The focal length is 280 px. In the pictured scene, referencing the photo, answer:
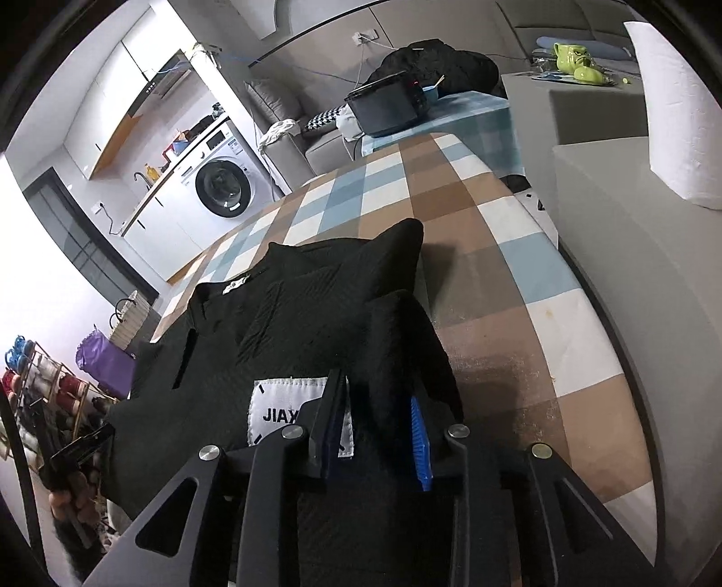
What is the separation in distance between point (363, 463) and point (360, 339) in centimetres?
6.1

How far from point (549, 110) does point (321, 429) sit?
596mm

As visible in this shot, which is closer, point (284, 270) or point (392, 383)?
point (392, 383)

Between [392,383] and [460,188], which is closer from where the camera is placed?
[392,383]

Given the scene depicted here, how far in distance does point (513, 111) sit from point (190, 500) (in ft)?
3.080

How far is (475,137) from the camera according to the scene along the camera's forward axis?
0.769 meters

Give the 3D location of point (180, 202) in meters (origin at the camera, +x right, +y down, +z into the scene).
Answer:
(-1.832, -1.036, 2.002)

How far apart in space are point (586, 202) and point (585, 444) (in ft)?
0.510

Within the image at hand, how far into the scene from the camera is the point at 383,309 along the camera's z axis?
14.3 centimetres

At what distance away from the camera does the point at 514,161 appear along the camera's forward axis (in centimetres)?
80.6

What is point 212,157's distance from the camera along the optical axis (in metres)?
1.683

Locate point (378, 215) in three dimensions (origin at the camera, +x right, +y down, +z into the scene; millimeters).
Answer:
(6, -111, 306)

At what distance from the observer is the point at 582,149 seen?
14.5 centimetres

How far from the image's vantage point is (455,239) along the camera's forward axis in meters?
0.224

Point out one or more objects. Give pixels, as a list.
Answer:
- white label [280,407]

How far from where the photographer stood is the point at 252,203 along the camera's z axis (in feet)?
6.504

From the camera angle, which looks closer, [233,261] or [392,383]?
[392,383]

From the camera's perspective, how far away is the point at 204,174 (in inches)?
69.78
